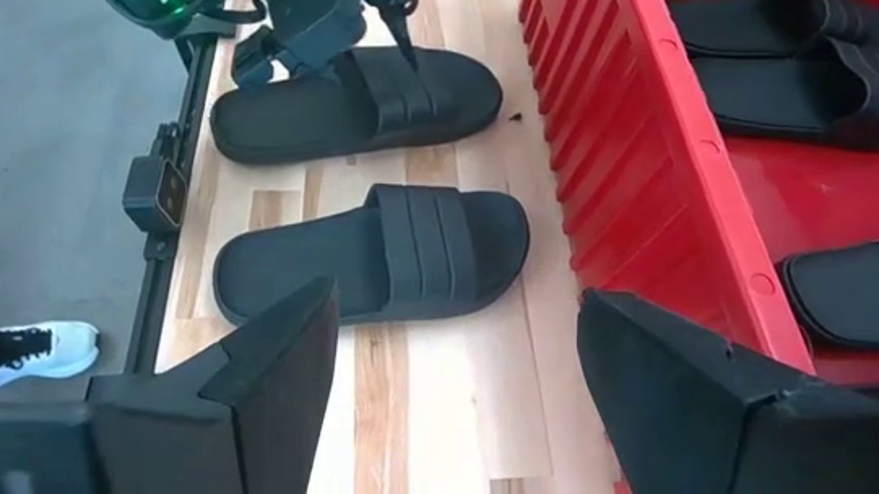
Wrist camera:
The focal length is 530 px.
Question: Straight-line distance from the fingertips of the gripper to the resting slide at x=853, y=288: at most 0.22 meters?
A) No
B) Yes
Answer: A

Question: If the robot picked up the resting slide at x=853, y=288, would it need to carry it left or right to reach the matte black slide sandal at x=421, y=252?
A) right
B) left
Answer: B

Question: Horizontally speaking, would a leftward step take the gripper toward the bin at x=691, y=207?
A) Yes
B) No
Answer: B

